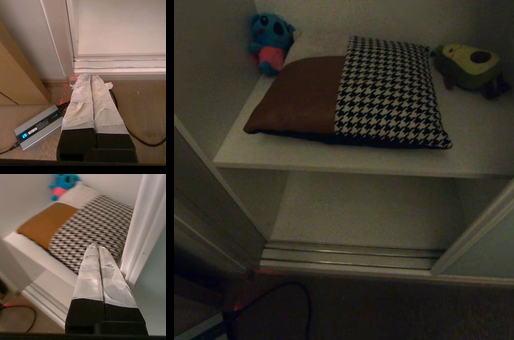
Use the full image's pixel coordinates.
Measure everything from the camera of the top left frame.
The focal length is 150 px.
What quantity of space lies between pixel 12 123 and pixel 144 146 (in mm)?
589

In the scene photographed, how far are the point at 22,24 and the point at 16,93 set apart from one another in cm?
28.3

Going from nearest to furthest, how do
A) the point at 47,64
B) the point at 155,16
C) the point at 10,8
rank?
the point at 10,8 → the point at 47,64 → the point at 155,16

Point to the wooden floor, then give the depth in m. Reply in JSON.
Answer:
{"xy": [157, 104], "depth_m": 0.717}

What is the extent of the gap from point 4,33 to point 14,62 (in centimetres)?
8.2

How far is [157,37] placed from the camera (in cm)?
80.6

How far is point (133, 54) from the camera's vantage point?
777 millimetres

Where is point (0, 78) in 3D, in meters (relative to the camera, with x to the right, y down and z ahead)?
(-0.265, -0.015, 0.469)

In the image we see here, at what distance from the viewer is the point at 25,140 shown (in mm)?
598

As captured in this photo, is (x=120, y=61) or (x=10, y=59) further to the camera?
(x=120, y=61)

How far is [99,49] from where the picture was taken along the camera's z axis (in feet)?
2.572

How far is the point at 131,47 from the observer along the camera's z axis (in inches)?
30.98

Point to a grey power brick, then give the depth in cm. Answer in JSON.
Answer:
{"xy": [38, 126], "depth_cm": 62.4}

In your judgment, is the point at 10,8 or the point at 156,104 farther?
the point at 156,104

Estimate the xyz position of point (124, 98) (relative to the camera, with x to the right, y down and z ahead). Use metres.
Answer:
(0.198, 0.074, 0.730)

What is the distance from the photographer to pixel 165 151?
62.9cm

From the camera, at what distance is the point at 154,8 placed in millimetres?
873

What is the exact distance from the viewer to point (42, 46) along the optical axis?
511 millimetres

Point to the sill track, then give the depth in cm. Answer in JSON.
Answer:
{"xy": [143, 64], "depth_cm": 74.9}

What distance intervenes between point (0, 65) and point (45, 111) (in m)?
0.311
